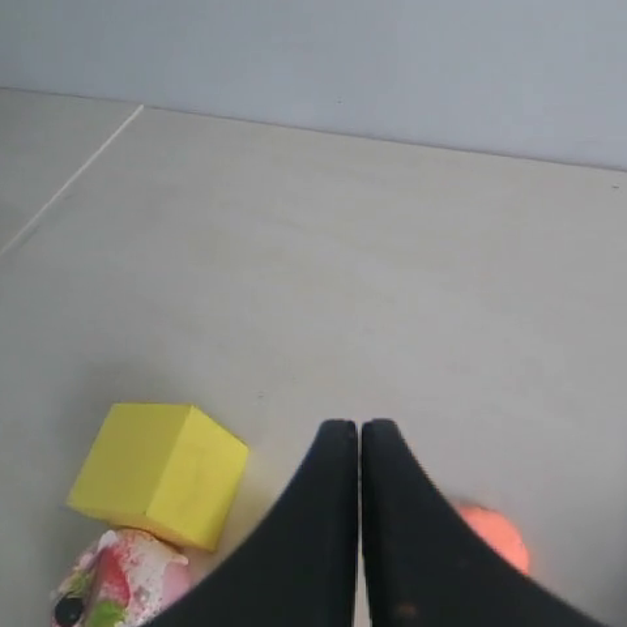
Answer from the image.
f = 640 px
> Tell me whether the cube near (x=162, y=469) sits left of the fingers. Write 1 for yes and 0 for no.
1
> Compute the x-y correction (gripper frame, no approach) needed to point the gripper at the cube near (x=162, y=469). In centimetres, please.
left by 9.8 centimetres / down by 13.0 centimetres
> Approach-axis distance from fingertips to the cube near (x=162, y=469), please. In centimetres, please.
18.0 centimetres
